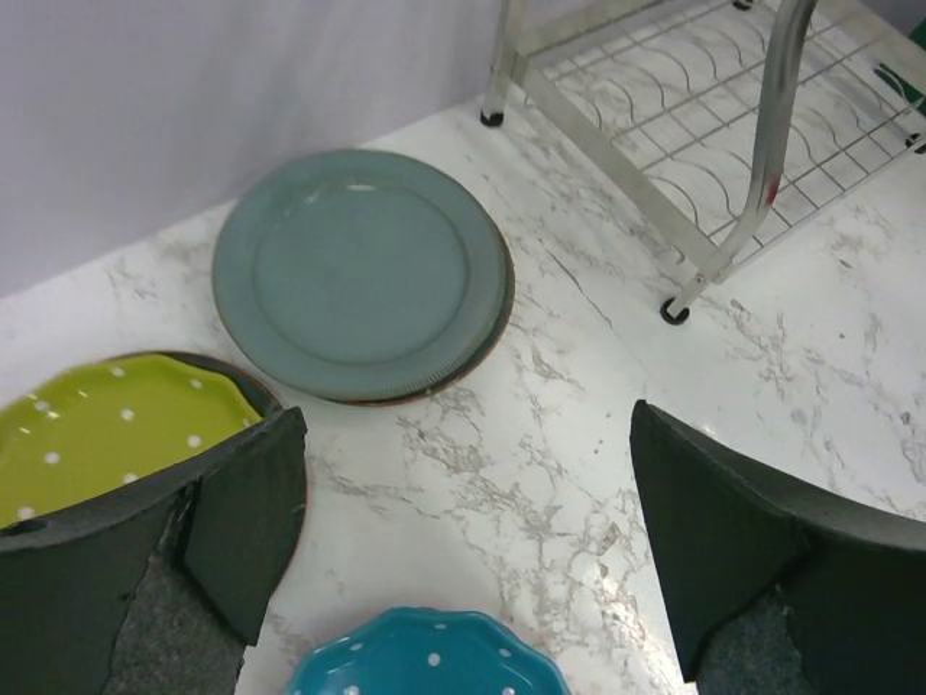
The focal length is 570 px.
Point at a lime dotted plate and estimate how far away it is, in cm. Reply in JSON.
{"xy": [117, 420], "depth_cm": 37.6}
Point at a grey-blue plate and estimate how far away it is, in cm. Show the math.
Location: (362, 281)
Edge pixels: (213, 275), (508, 275)
Span in the image = 508 - 213 = 295 px
True span ≈ 22.2 cm
Distance from the camera = focal length × true span / span in the image = 570 × 22.2 / 295 = 42.9 cm
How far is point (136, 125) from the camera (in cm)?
38.7
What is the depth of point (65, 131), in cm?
36.2
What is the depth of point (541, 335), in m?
0.47
